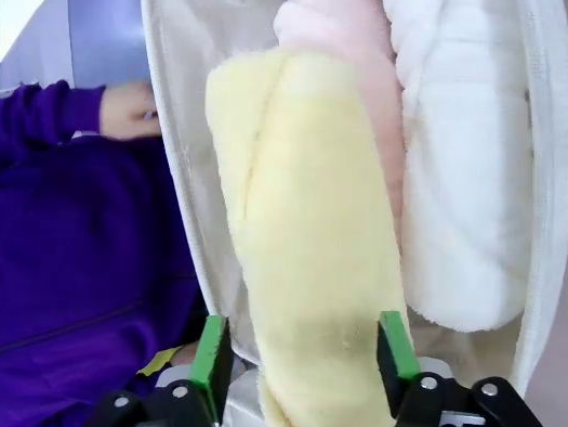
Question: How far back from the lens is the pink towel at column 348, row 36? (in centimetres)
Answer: It's about 20.5 centimetres away.

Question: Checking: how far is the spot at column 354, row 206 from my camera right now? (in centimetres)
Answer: About 16.3 centimetres.

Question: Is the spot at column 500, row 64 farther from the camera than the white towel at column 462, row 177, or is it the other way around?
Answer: The white towel at column 462, row 177.

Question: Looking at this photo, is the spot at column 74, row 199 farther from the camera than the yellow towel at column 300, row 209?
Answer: Yes.

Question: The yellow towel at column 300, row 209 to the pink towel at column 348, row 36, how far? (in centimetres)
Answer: I get 11.2 centimetres.

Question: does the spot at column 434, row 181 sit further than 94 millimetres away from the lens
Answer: Yes.

